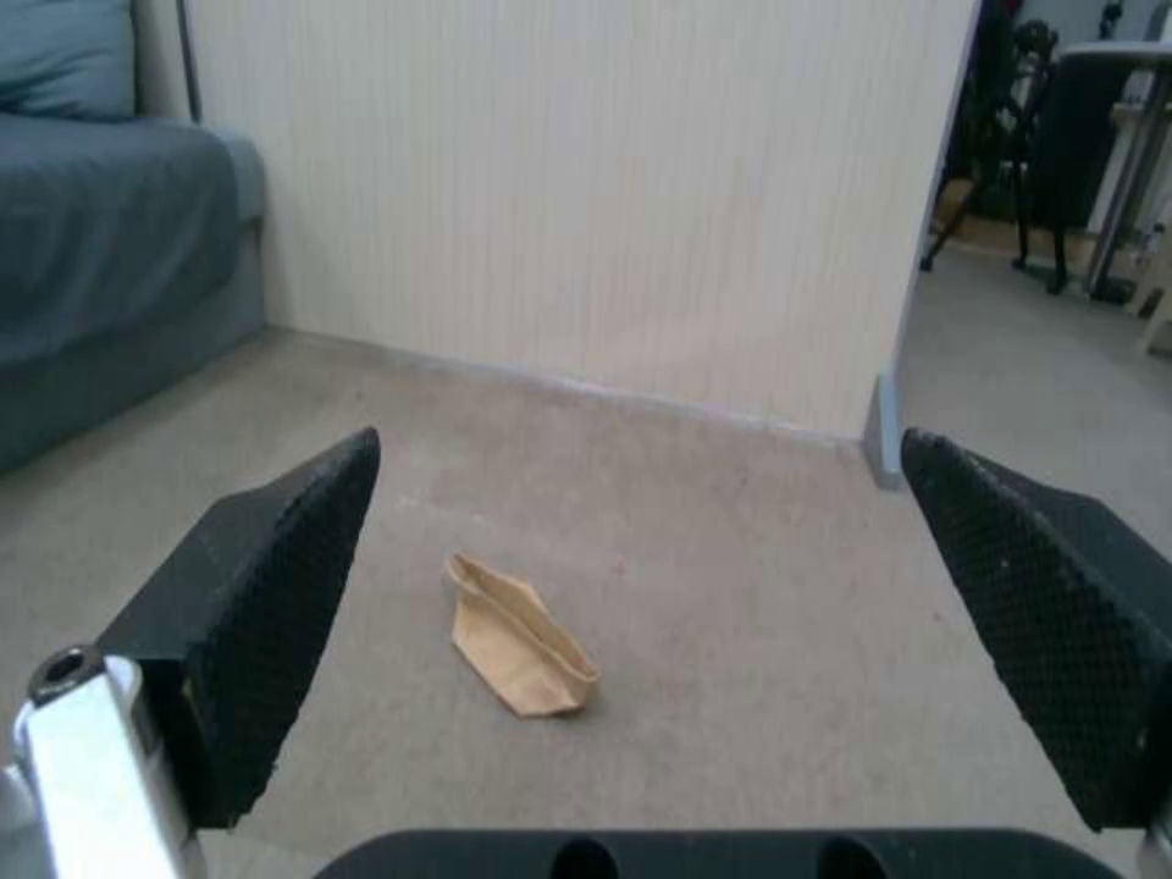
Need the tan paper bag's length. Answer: 204mm.
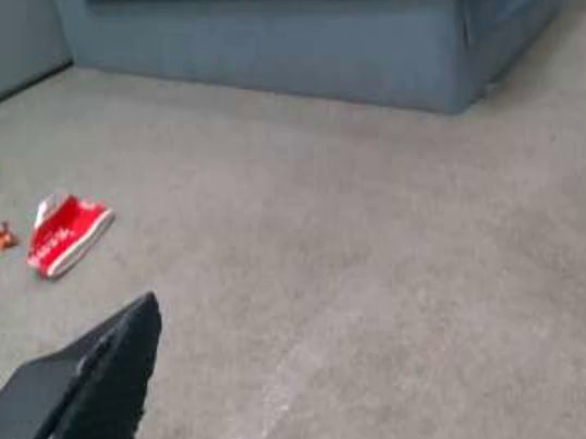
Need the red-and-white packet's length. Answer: 147mm.
